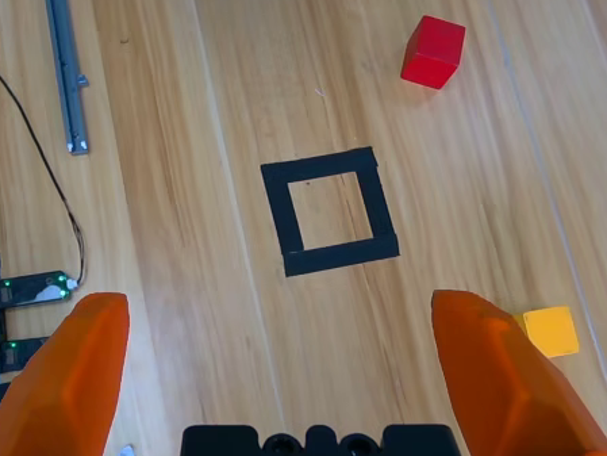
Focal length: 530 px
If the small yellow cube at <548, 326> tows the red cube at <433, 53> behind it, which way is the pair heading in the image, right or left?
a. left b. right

b.

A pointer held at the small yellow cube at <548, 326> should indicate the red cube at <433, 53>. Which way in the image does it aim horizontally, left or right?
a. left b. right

a.

